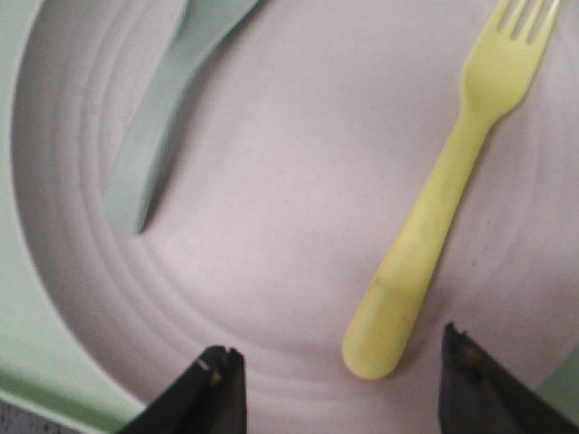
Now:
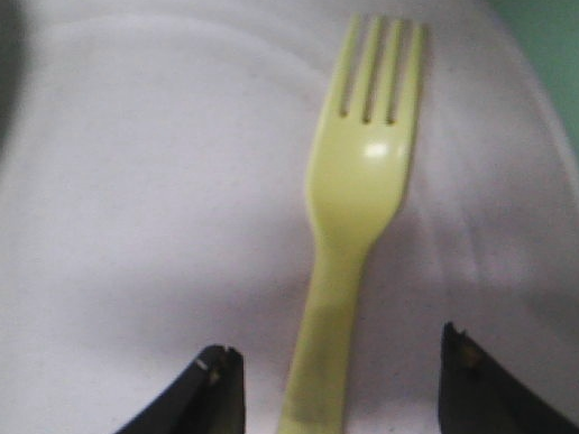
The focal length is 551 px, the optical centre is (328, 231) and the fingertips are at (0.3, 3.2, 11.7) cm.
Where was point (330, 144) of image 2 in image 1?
[484, 49]
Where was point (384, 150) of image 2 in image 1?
[519, 61]
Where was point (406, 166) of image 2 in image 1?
[532, 75]
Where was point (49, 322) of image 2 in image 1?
[262, 122]
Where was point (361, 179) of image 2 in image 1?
[499, 78]
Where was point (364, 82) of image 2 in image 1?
[517, 13]
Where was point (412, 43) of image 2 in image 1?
out of view
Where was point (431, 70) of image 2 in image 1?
[565, 12]
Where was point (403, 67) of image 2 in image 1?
[546, 8]
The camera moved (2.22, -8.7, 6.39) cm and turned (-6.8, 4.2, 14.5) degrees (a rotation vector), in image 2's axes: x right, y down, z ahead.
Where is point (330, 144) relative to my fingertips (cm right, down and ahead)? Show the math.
In image 1: (484, 49)
Lens distortion: small
Without the rotation = (484, 49) rotated by (6.8, -4.2, -14.5) degrees = (388, -53)
Disparity in y = -53 - 144 = -197 px
Pixels from centre = -53 - 231 = -284 px
Depth = (focal length * move down - pixels from centre * move ahead) / disparity = (551 * (-8.7) - (-284) * 6.39) / (-197) = (-4793.7 - (-1814.76)) / (-197) = -2978.94 / (-197) = 15.1 cm
Right of the camera = (x - centre x) * depth / focal length = (330 - 328) * 15.1 / 551 = 0.1 cm
Down from the camera = (y - centre y) * depth / focal length = (144 - 231) * 15.1 / 551 = -2.4 cm
From the fingertips = (right, down, depth) - fingertips = (0.1, -2.4, 15.1) - (0.3, 3.2, 11.7) = (-0.2, -5.6, 3.4) cm
Between the fingers? no
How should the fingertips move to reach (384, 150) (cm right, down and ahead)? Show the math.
In image 1: (519, 61)
Lens distortion: small
Without the rotation = (519, 61) rotated by (6.8, -4.2, -14.5) degrees = (425, -48)
Disparity in y = -48 - 150 = -198 px
Pixels from centre = -48 - 231 = -279 px
Depth = (focal length * move down - pixels from centre * move ahead) / disparity = (551 * (-8.7) - (-279) * 6.39) / (-198) = (-4793.7 - (-1782.81)) / (-198) = -3010.89 / (-198) = 15.2 cm
Right of the camera = (x - centre x) * depth / focal length = (384 - 328) * 15.2 / 551 = 1.5 cm
Down from the camera = (y - centre y) * depth / focal length = (150 - 231) * 15.2 / 551 = -2.2 cm
From the fingertips = (right, down, depth) - fingertips = (1.5, -2.2, 15.2) - (0.3, 3.2, 11.7) = (1.2, -5.4, 3.5) cm
Between the fingers? no
